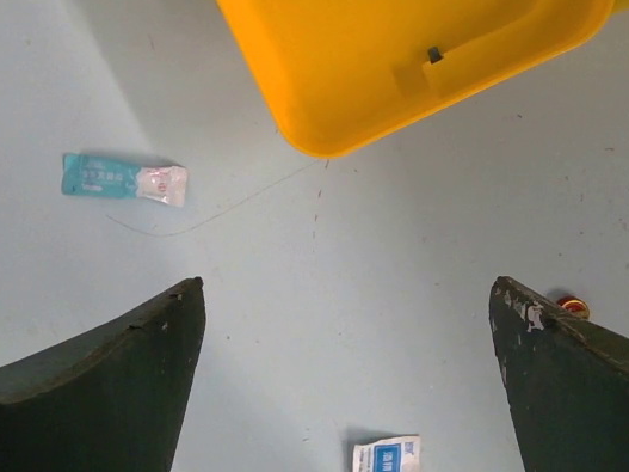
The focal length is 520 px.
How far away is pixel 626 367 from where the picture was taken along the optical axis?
7.9 cm

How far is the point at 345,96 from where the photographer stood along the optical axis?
0.821 feet

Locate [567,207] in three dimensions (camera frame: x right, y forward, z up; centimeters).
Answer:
(17.3, 33.9, 2.0)

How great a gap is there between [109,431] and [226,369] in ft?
0.849

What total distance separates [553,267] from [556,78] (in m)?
0.127

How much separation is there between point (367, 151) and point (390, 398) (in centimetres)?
17.1

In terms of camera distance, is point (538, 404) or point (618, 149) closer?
point (538, 404)

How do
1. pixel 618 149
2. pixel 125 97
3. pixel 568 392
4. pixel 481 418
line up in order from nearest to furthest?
pixel 568 392
pixel 125 97
pixel 618 149
pixel 481 418

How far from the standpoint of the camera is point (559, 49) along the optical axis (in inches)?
8.30

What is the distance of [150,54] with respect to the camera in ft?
1.018

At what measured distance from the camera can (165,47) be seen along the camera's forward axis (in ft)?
1.017

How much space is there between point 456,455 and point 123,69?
340 mm

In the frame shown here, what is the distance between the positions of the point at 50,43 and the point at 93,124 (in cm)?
5.1

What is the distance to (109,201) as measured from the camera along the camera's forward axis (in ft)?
1.061

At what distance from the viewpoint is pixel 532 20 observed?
8.85 inches

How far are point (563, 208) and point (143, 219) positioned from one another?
0.276 metres

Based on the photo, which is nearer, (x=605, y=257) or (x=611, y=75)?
(x=611, y=75)

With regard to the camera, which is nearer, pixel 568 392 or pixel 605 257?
pixel 568 392

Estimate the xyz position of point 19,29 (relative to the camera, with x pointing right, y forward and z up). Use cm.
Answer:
(-17.0, 30.5, 12.0)

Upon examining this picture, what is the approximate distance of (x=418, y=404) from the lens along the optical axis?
35.8 centimetres

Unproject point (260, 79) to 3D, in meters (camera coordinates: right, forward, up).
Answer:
(-0.025, 0.240, 0.073)

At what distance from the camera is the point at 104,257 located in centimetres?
32.9

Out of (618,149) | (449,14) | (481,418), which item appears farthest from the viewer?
(481,418)
